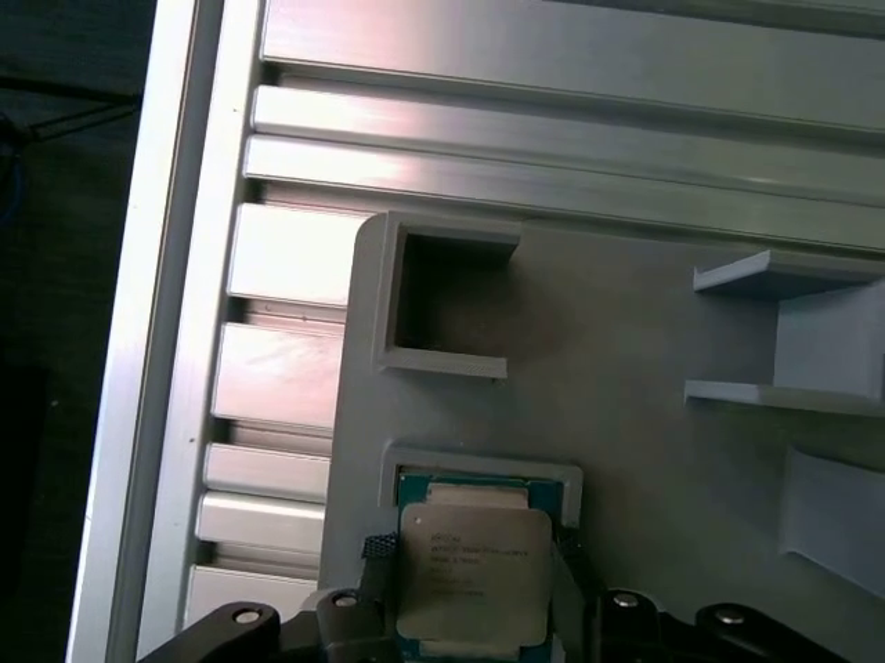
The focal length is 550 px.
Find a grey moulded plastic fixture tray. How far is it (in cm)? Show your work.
Pixel: (831, 318)
Edges: (784, 406), (797, 257)
Size in the image = sqrt((797 - 784)^2 + (406 - 257)^2) = 150 px
Physical size: about 3.7 cm
Depth = focal length * physical size / size in the image = 550 * 3.7 / 150 = 13.6 cm
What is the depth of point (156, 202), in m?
0.180
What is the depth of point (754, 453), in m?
0.170
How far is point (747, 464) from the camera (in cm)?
17.0
